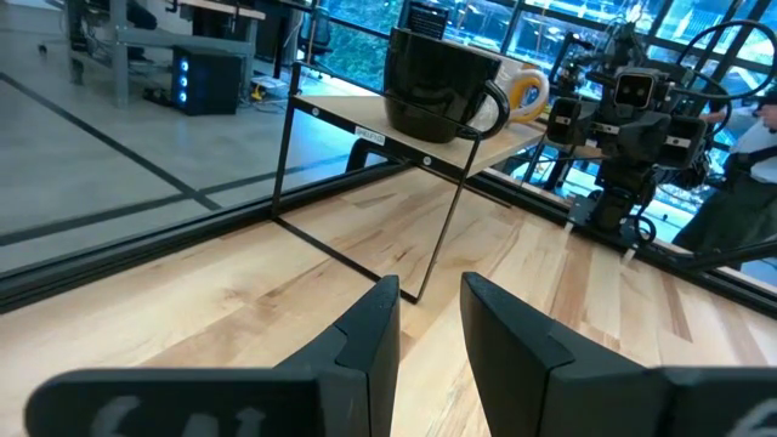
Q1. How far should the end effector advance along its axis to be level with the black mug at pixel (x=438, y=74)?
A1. The black mug at pixel (x=438, y=74) is 267 millimetres ahead.

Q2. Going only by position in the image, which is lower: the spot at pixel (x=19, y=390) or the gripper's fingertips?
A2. The spot at pixel (x=19, y=390) is lower in the image.

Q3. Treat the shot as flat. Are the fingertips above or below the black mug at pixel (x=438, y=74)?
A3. In the shot, the fingertips are below the black mug at pixel (x=438, y=74).

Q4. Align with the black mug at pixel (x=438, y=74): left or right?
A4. Right for the black mug at pixel (x=438, y=74).

